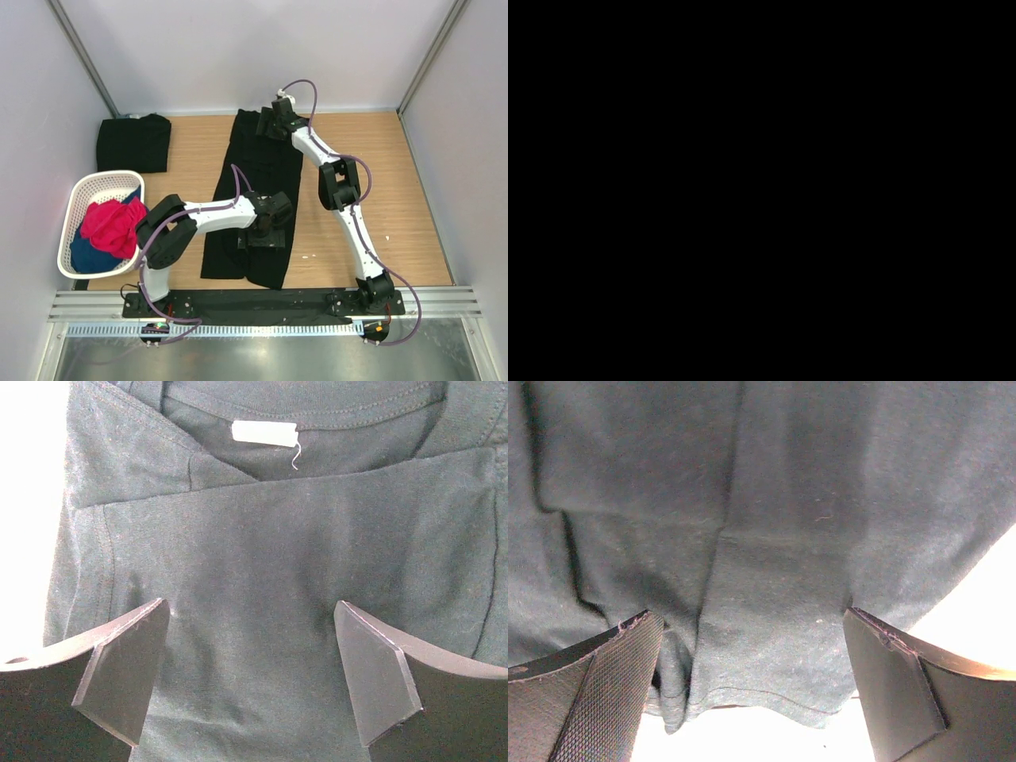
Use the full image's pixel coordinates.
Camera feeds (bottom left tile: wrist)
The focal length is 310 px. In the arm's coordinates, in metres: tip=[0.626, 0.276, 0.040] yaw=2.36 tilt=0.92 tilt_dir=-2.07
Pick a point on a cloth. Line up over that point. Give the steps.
Cloth: at (278, 539)
Spot straight below the gripper: (249, 608)
Offset right in the image ≈ 0.014 m
Offset up in the image ≈ 0.033 m
Image right, in the arm's axes = (cos(yaw), sin(yaw)) = (cos(2.36), sin(2.36)) = (-0.710, 0.704)
Image up, in the arm's axes = (-sin(yaw), cos(yaw)) = (-0.704, -0.710)
Move = offset right * image right + offset up * image up = 0.014 * (-0.710, 0.704) + 0.033 * (-0.704, -0.710) = (-0.033, -0.014) m
New position = tip + move = (0.626, 0.276) + (-0.033, -0.014) = (0.593, 0.262) m
Distance to move = sqrt((-0.033)^2 + (-0.014)^2) = 0.036 m
Lined up before moving (within 0.02 m)? 0.036 >= 0.02, so no
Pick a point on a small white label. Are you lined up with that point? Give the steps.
Small white label: at (264, 432)
Spot straight below the gripper: (249, 608)
Offset right in the image ≈ 0.005 m
Offset up in the image ≈ 0.087 m
Image right, in the arm's axes = (cos(yaw), sin(yaw)) = (cos(2.36), sin(2.36)) = (-0.710, 0.704)
Image up, in the arm's axes = (-sin(yaw), cos(yaw)) = (-0.704, -0.710)
Move = offset right * image right + offset up * image up = 0.005 * (-0.710, 0.704) + 0.087 * (-0.704, -0.710) = (-0.065, -0.058) m
New position = tip + move = (0.626, 0.276) + (-0.065, -0.058) = (0.561, 0.218) m
Distance to move = sqrt((-0.065)^2 + (-0.058)^2) = 0.087 m
Lined up (within 0.02 m)? 0.087 >= 0.02, so no
